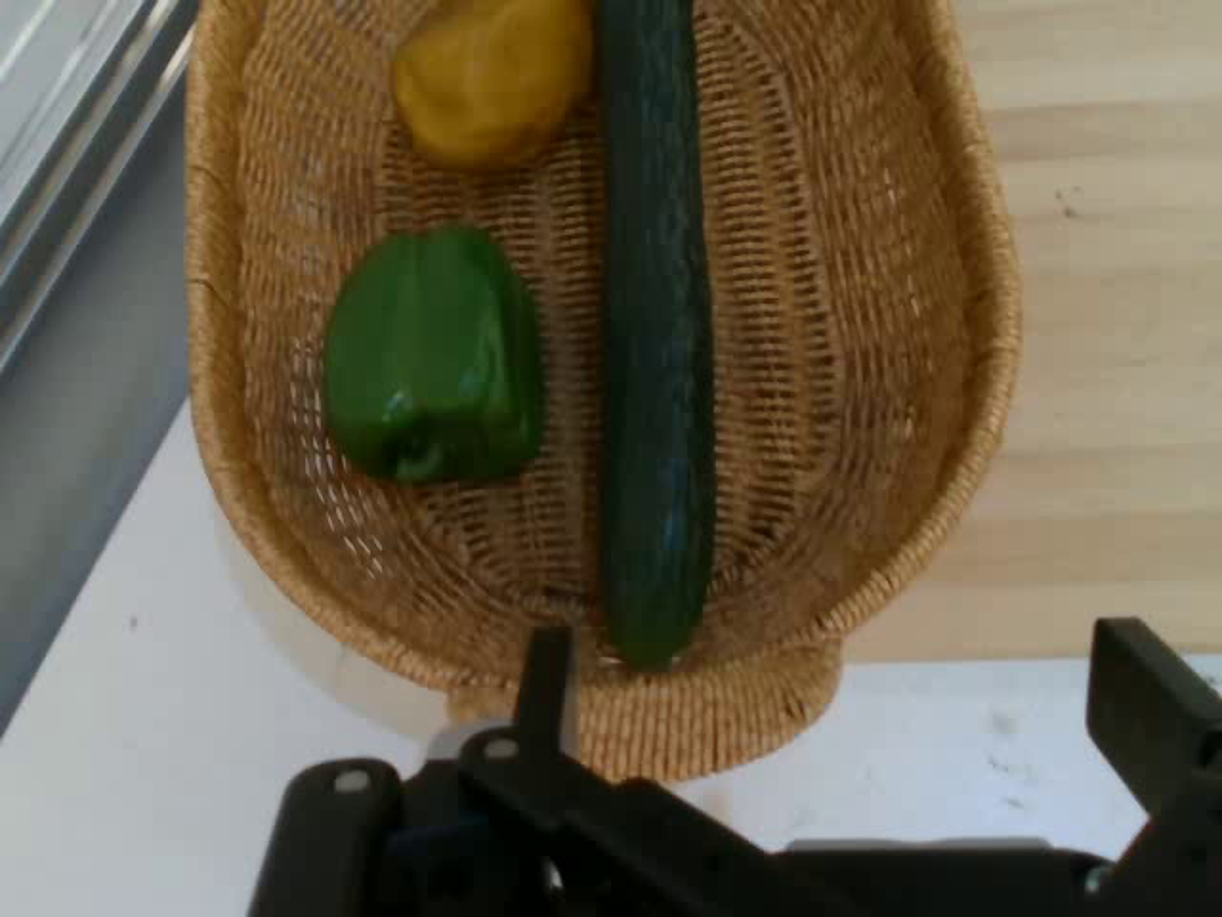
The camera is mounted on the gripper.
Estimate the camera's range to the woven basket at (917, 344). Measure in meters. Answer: 0.407 meters, roughly.
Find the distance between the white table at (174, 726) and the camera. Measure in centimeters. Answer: Roughly 42.2 centimeters from the viewpoint.
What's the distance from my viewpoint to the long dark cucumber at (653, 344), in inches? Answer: Approximately 15.2 inches.
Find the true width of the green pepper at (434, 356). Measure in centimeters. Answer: Around 7.7 centimeters across.
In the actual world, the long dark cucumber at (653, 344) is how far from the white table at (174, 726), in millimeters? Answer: About 222 millimeters apart.
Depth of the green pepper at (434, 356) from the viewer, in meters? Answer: About 0.378 meters from the camera.
